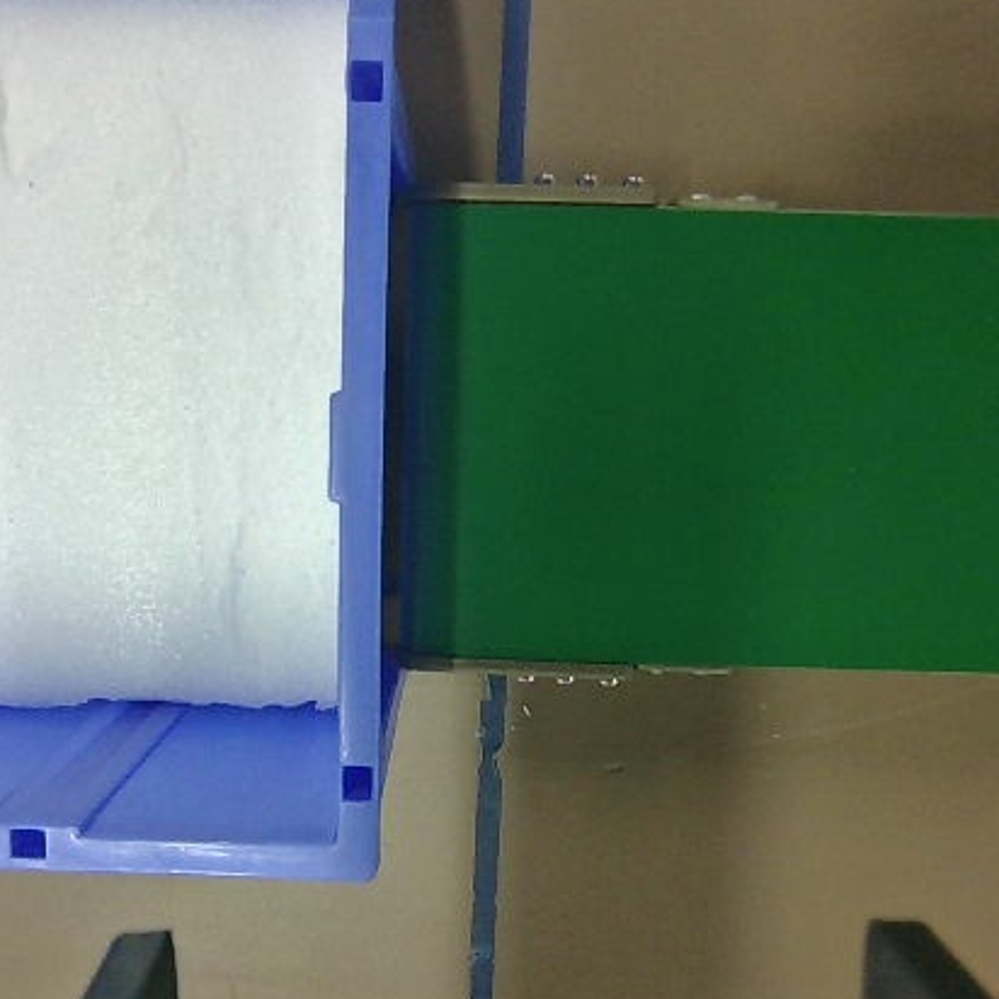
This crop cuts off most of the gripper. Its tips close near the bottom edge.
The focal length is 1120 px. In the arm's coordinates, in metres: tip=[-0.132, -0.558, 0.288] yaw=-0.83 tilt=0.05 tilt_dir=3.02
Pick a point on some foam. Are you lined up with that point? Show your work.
Foam: at (122, 158)
Where the gripper would land: (486, 633)
Gap right in the picture ~ -0.126 m
Gap up in the picture ~ 0.163 m
Picture right, in the arm's axes = (cos(yaw), sin(yaw)) = (cos(-0.83), sin(-0.83)) = (0.675, -0.738)
Picture up, in the arm's axes = (-sin(yaw), cos(yaw)) = (0.738, 0.675)
Move = gap right * picture right + gap up * picture up = -0.126 * (0.675, -0.738) + 0.163 * (0.738, 0.675) = (0.035, 0.203) m
Goal = tip + move = (-0.132, -0.558) + (0.035, 0.203) = (-0.097, -0.355) m
Distance to move = sqrt(0.035**2 + 0.203**2) = 0.206 m
Lined up (within 0.02 m)? 0.206 >= 0.02, so no
